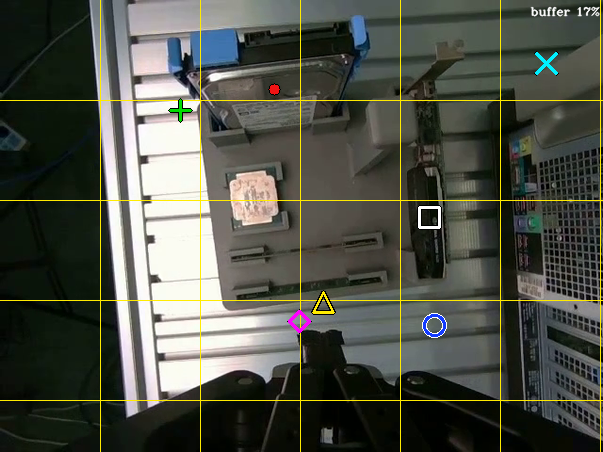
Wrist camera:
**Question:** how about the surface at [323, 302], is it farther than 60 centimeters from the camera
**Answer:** nope

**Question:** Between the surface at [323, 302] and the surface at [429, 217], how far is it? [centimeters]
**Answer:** 14.0

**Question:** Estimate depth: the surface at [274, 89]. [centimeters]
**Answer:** 24.5

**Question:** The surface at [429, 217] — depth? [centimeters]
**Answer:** 29.1

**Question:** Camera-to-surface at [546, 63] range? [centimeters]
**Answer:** 36.7

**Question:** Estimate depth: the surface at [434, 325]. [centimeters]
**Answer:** 37.3

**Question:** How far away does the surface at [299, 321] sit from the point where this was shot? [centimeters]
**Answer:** 37.2

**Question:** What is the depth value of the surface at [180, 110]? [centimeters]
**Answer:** 36.6

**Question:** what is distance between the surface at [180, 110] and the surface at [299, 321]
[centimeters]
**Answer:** 24.1

